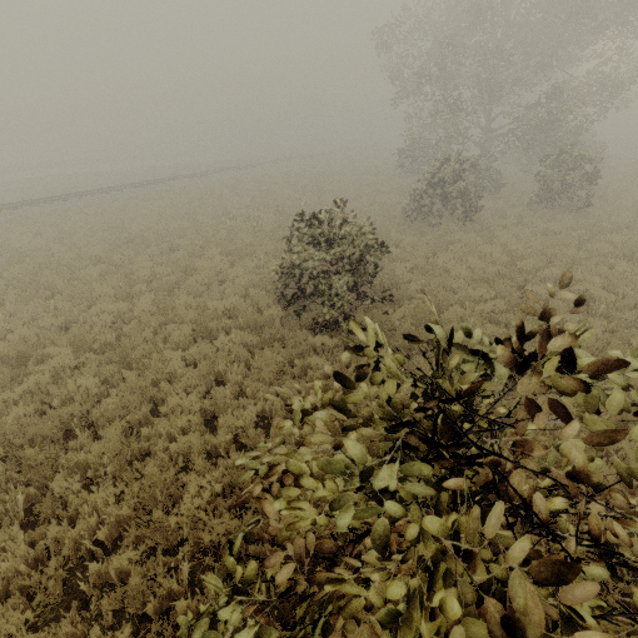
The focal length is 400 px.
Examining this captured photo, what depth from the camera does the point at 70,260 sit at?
1440cm

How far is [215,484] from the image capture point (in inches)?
218

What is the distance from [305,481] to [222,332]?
297 inches

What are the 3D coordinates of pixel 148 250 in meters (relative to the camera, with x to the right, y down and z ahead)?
(-6.65, -2.69, 15.05)

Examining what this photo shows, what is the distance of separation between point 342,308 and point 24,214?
2377 cm

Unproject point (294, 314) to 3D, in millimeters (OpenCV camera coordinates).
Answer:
(-591, -138, 9359)

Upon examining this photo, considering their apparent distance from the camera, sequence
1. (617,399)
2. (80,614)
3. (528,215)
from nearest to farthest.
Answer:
(617,399) < (80,614) < (528,215)

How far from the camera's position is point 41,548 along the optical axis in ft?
15.6

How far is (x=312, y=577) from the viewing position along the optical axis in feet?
7.15

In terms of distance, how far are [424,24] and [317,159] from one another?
79.1ft

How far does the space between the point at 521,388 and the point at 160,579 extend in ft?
14.6

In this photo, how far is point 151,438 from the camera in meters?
6.37

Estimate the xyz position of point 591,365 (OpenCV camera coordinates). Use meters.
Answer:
(1.20, 0.20, 1.86)

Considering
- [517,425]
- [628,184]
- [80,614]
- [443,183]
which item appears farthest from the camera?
[628,184]

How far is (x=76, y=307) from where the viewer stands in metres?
10.8

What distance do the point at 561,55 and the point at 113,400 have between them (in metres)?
29.7

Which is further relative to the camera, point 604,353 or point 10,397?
point 604,353

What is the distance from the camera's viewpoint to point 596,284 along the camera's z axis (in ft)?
35.4

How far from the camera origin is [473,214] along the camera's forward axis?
56.9ft

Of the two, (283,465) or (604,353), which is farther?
(604,353)

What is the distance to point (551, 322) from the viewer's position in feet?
10.4

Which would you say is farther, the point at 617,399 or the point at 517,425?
the point at 617,399

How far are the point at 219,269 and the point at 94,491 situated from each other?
29.6ft
